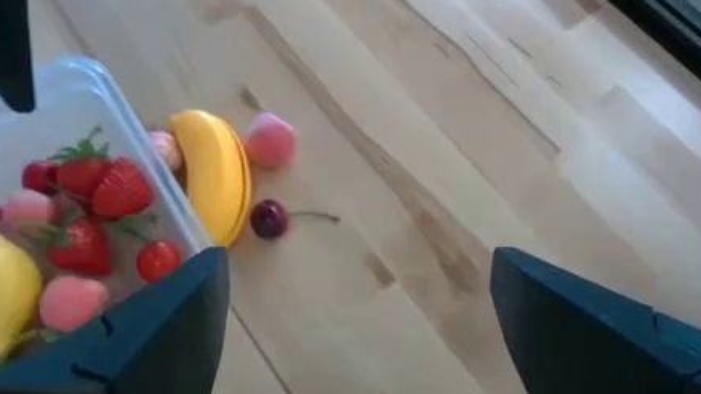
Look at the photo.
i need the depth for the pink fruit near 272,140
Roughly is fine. 12 in
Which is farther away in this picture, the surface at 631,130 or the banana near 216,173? the surface at 631,130
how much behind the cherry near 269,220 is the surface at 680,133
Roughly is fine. 3 in
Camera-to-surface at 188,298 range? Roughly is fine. 3 in
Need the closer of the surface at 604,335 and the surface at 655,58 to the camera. the surface at 604,335
